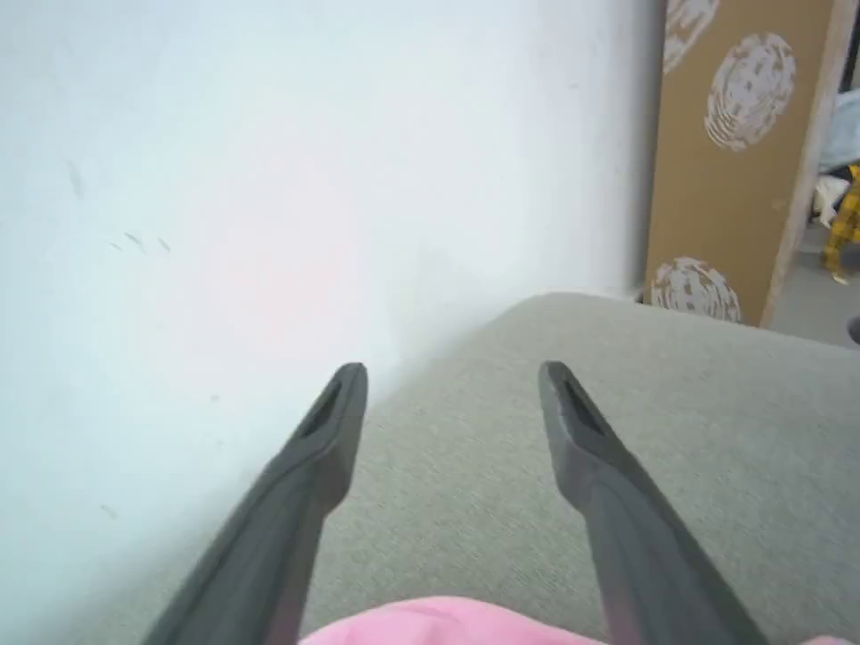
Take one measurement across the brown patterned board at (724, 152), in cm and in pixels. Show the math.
Physical size ≈ 28.3 cm
Endpoints: (658, 144), (813, 164)
Size in pixels = sqrt((813 - 658)^2 + (164 - 144)^2) = 156 px
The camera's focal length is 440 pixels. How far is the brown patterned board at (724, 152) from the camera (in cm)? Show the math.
Depth = focal length * physical size / size in pixels = 440 * 28.3 / 156 = 79.8 cm
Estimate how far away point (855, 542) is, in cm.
23.5
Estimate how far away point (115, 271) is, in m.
0.34
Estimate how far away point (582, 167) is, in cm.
79.6
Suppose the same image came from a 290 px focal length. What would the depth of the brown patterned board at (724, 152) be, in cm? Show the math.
Depth = focal length * physical size / size in pixels = 290 * 28.3 / 156 = 52.6 cm
